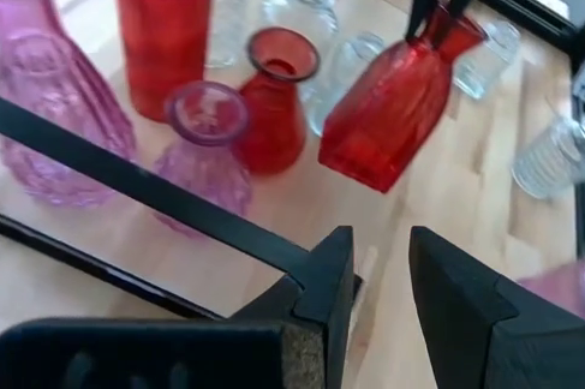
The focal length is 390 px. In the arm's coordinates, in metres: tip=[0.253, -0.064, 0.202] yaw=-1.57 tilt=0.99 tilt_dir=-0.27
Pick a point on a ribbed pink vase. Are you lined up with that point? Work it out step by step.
Ribbed pink vase: at (51, 82)
Spot straight below the gripper: (255, 359)
Offset right in the image ≈ -0.133 m
Offset up in the image ≈ 0.094 m
Image right, in the arm's axes = (cos(yaw), sin(yaw)) = (cos(-1.57), sin(-1.57)) = (0.001, -1.000)
Image up, in the arm's axes = (-sin(yaw), cos(yaw)) = (1.000, 0.001)
Move = offset right · image right + offset up · image up = -0.133 · (0.001, -1.000) + 0.094 · (1.000, 0.001) = (0.094, 0.133) m
New position = tip + move = (0.253, -0.064) + (0.094, 0.133) = (0.347, 0.069) m
Distance to move = √(0.094² + 0.133²) = 0.163 m
Lined up (within 0.02 m)? 0.163 ≥ 0.02, so no
